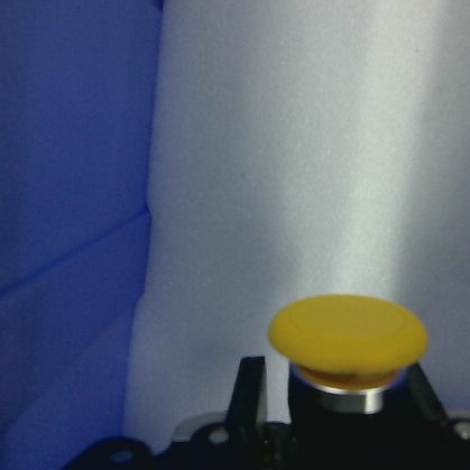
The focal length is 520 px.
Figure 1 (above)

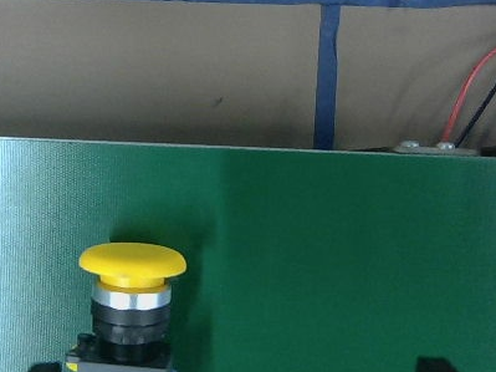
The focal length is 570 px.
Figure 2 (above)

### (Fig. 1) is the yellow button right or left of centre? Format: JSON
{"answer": "right"}

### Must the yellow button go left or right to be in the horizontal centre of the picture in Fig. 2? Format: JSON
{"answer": "right"}

